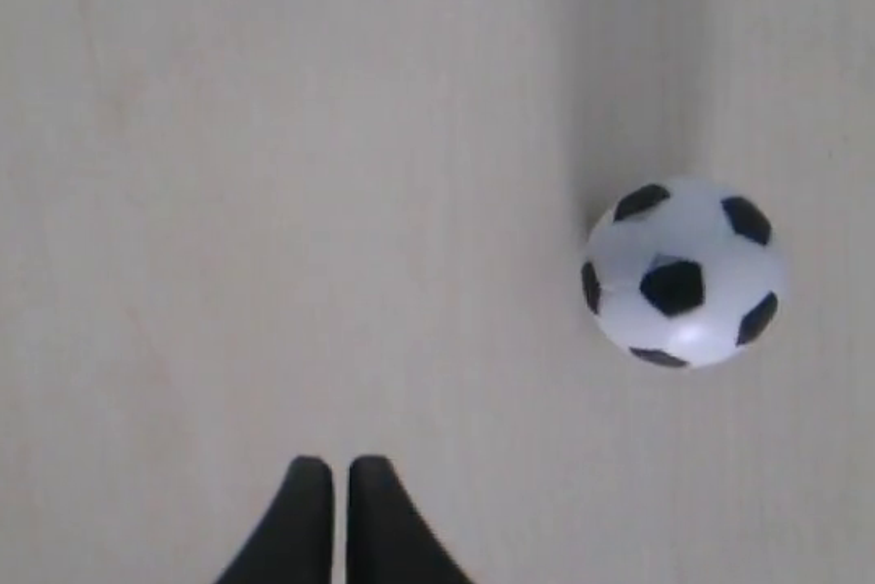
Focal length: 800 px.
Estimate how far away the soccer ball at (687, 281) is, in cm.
14.3
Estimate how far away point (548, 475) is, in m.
0.176
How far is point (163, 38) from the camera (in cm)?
15.7
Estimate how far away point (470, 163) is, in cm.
16.8
